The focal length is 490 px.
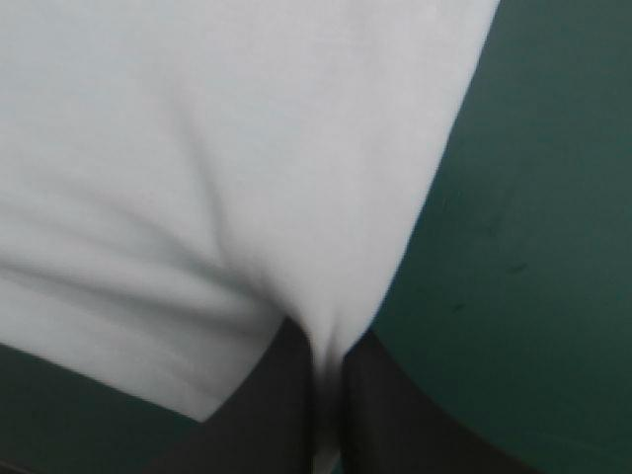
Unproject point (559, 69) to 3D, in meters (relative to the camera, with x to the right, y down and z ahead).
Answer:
(0.102, -0.060, 0.206)

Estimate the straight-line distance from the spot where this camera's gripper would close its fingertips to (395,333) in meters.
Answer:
0.123

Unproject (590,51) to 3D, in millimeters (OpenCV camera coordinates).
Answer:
(113, -67, 203)

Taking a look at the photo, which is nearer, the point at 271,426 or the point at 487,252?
the point at 271,426

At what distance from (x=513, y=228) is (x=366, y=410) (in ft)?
0.544

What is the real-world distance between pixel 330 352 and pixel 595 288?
16.6 cm

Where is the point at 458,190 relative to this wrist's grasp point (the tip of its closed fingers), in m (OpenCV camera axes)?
(0.063, -0.043, 0.097)

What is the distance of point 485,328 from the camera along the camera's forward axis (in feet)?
0.752

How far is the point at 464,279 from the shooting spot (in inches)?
8.92

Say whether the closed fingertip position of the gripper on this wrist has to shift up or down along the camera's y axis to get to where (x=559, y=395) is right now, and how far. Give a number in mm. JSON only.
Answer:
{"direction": "down", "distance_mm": 53}

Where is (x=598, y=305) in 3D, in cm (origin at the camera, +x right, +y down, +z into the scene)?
(12.6, 4.1, 22.0)

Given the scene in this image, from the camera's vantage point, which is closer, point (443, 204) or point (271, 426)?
point (271, 426)

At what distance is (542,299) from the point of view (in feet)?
0.731

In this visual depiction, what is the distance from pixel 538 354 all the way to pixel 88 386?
0.756 feet

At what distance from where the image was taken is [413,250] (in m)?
0.228

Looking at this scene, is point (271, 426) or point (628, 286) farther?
point (628, 286)

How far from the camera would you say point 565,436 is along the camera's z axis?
0.234 metres

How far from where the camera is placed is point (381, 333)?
0.237 meters

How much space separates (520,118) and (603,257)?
2.80 inches

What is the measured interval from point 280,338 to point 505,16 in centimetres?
17.3

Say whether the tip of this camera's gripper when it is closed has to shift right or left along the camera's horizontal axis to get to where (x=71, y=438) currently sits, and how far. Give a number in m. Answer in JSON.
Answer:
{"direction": "left", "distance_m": 0.136}

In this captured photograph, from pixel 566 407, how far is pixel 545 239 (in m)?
0.082

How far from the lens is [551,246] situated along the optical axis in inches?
8.59

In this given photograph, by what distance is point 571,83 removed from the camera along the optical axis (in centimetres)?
20.6

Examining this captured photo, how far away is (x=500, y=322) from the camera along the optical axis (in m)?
0.228
